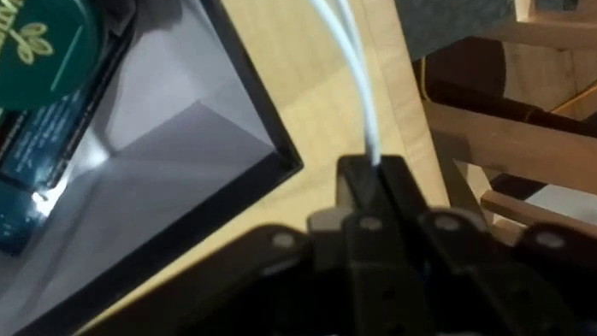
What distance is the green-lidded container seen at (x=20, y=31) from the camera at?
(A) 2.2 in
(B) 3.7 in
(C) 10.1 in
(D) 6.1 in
D
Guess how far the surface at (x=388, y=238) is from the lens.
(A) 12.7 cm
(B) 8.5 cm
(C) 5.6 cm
A
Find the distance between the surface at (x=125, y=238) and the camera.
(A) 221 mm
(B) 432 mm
A
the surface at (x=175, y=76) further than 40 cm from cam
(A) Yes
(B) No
B
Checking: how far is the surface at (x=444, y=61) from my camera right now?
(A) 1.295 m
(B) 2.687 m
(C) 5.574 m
A
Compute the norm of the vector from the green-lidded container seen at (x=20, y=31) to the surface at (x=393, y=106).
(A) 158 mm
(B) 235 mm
B
